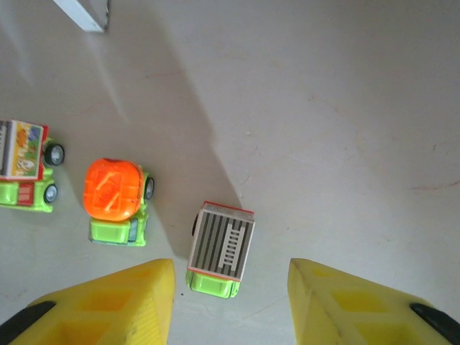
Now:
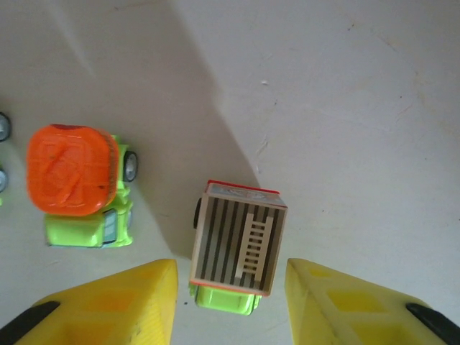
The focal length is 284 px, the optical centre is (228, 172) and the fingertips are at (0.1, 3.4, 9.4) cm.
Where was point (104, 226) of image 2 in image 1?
[130, 229]
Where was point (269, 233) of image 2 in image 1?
[242, 238]
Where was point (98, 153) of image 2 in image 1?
[132, 179]
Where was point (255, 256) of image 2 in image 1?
[232, 253]
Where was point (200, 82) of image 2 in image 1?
[202, 130]
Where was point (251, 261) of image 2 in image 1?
[229, 257]
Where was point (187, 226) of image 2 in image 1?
[187, 234]
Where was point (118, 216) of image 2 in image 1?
[138, 223]
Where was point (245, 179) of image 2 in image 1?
[231, 202]
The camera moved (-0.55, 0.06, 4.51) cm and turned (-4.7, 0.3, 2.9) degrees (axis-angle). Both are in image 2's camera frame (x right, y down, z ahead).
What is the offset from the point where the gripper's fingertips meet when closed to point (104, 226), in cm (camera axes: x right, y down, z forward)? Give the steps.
Match in image 1: (130, 229)
Lens distortion: small
Without the rotation = (130, 229) rotated by (4.7, -0.3, -2.9) degrees = (132, 210)
Disparity in x = 132 - 104 = 28 px
Pixels from centre = 132 - 228 = -96 px
Depth = (focal length * move right - pixels from centre * move ahead) / disparity = (284 * (-0.55) - (-96) * 4.51) / 28 = (-156.2 - (-432.96)) / 28 = 276.76 / 28 = 9.9 cm
Right of the camera = (x - centre x) * depth / focal length = (104 - 228) * 9.9 / 284 = -4.3 cm
Down from the camera = (y - centre y) * depth / focal length = (226 - 172) * 9.9 / 284 = 1.9 cm
Offset = (right, down, depth) - fingertips = (-4.3, 1.9, 9.9) - (0.1, 3.4, 9.4) = (-4.4, -1.5, 0.5) cm
Would the fingertips close on that exact spot? maybe
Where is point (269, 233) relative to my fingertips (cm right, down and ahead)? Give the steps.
Match in image 1: (242, 238)
Lens distortion: small
Without the rotation = (242, 238) rotated by (4.7, -0.3, -2.9) degrees = (243, 213)
Disparity in x = 243 - 269 = -26 px
Pixels from centre = 243 - 228 = 15 px
Depth = (focal length * move right - pixels from centre * move ahead) / disparity = (284 * (-0.55) - 15 * 4.51) / (-26) = (-156.2 - 67.65) / (-26) = -223.85 / (-26) = 8.6 cm
Right of the camera = (x - centre x) * depth / focal length = (269 - 228) * 8.6 / 284 = 1.2 cm
Down from the camera = (y - centre y) * depth / focal length = (233 - 172) * 8.6 / 284 = 1.8 cm
Offset = (right, down, depth) - fingertips = (1.2, 1.8, 8.6) - (0.1, 3.4, 9.4) = (1.1, -1.6, -0.8) cm
Would the fingertips close on that exact spot? maybe
